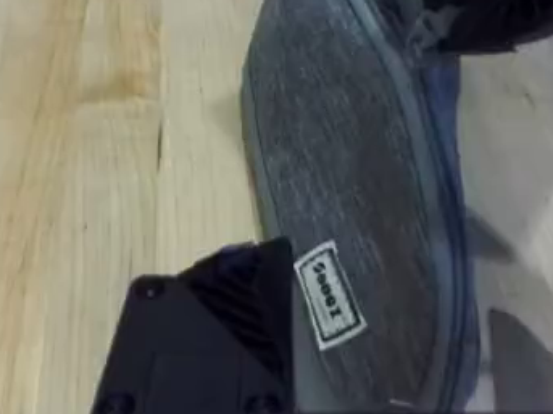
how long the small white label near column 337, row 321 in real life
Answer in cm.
About 3.8 centimetres
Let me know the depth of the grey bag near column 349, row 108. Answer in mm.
About 223 millimetres
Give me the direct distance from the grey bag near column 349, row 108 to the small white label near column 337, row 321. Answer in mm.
About 80 millimetres
